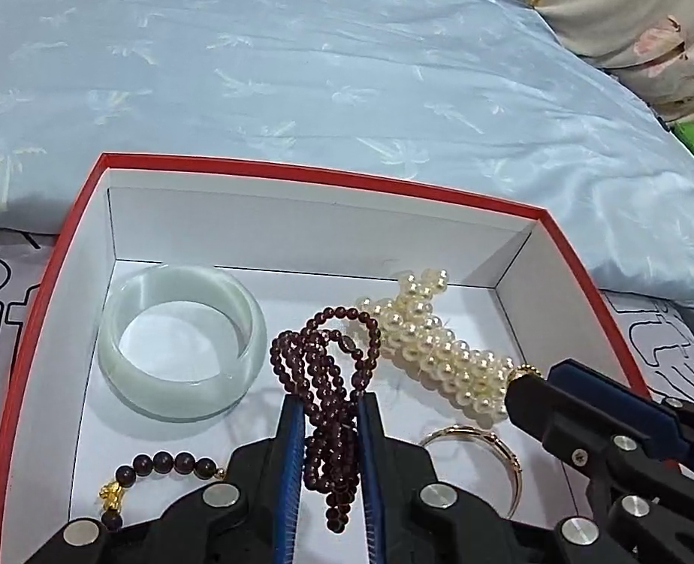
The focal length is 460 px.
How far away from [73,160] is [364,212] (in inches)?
6.08

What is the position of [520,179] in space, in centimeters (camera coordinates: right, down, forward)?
(13.0, -7.7, 32.3)

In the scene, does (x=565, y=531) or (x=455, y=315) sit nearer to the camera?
(x=565, y=531)

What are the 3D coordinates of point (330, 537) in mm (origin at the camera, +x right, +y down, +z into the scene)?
(-6, 96, 155)

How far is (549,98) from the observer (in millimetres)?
528

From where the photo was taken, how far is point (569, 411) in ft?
0.408

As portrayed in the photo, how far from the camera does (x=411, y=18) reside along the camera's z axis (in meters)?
0.594

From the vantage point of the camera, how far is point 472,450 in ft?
0.649

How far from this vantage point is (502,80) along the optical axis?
49.7 centimetres

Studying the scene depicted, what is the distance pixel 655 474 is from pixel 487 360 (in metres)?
0.125

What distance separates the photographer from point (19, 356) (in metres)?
0.107

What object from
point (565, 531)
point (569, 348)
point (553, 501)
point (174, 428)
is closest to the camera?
point (565, 531)

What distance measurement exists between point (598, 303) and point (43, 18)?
49.9cm

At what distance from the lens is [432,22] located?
0.611 meters

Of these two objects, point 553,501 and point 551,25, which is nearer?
point 553,501

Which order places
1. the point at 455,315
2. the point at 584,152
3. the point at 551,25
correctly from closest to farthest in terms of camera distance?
1. the point at 455,315
2. the point at 584,152
3. the point at 551,25

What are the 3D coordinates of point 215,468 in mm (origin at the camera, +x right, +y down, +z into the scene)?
(-49, 70, 160)

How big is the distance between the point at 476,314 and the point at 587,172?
233mm

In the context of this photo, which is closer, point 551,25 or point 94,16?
point 94,16

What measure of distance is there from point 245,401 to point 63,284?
0.088 meters

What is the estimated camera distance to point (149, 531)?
2.67 inches

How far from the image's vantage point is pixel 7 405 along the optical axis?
3.80 inches

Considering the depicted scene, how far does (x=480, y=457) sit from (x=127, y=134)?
25.1 centimetres
